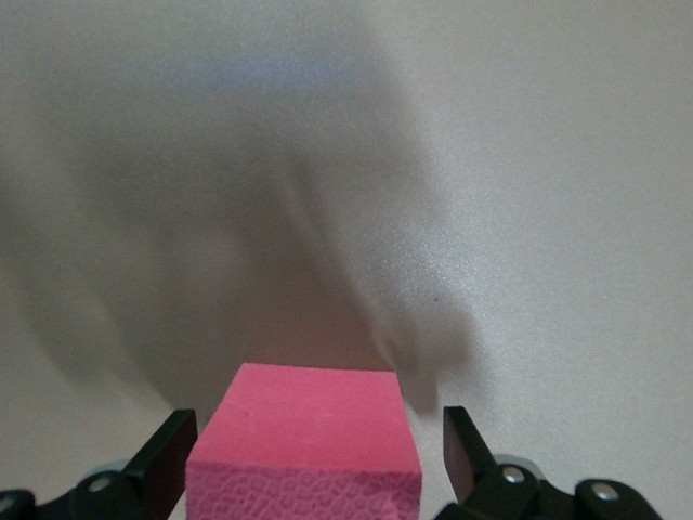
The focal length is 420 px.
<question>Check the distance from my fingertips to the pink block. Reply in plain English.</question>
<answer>About 5.5 cm.</answer>
